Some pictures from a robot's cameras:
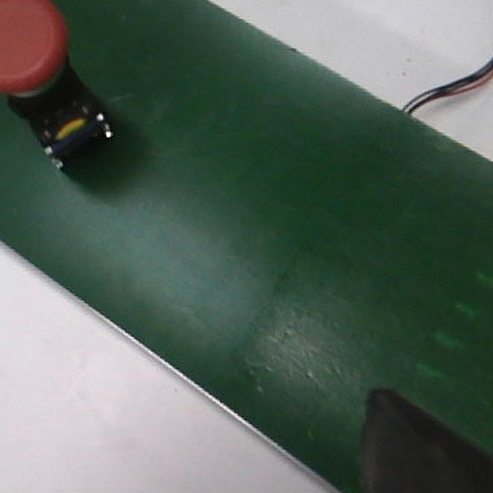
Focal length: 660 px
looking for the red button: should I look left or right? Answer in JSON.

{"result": "left"}

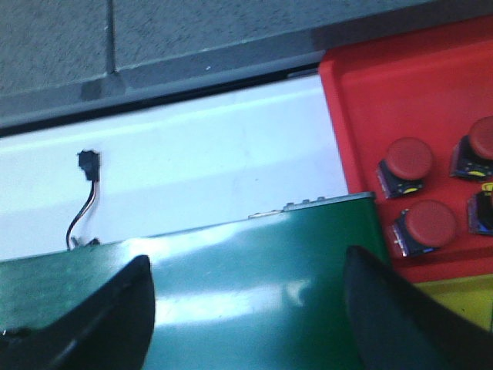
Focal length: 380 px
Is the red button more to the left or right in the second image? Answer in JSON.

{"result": "right"}

